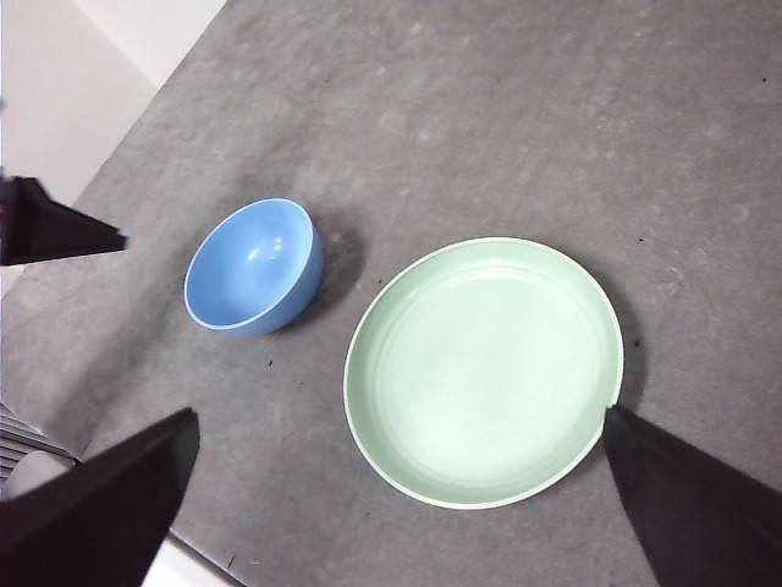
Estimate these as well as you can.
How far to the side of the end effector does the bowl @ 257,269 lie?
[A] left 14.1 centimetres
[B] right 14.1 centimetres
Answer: A
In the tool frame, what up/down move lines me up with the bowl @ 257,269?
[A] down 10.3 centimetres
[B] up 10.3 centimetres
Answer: A
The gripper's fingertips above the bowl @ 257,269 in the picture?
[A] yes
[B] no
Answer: B
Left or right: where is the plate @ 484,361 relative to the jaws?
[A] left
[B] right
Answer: B
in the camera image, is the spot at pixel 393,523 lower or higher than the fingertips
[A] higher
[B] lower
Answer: B
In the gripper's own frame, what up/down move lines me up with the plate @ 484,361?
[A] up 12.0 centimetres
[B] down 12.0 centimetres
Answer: B
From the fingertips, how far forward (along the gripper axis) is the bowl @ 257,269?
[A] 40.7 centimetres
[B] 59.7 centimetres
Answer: A
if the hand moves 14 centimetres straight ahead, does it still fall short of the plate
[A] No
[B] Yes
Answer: B
